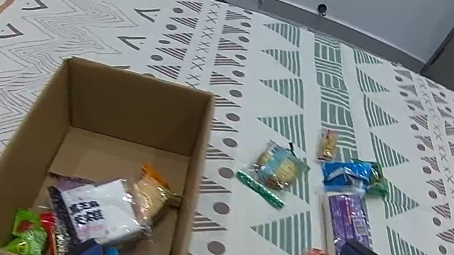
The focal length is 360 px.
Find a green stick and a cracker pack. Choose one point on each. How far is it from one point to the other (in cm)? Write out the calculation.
Green stick: at (260, 188), depth: about 40.7 cm
Cracker pack: at (277, 166), depth: about 41.7 cm
Gap in the image plane: about 3.2 cm
Depth gap = 41.7 - 40.7 = 1.0 cm
Distance = sqrt(gap in the image plane^2 + depth gap^2) = sqrt(3.2^2 + 1.0^2) = 3.4 cm
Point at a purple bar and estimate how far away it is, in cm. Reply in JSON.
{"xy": [348, 219], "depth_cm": 38.9}
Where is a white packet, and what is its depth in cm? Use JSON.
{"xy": [99, 212], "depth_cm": 27.2}
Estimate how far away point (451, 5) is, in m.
1.371
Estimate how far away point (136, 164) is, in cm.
37.8
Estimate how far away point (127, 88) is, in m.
0.343
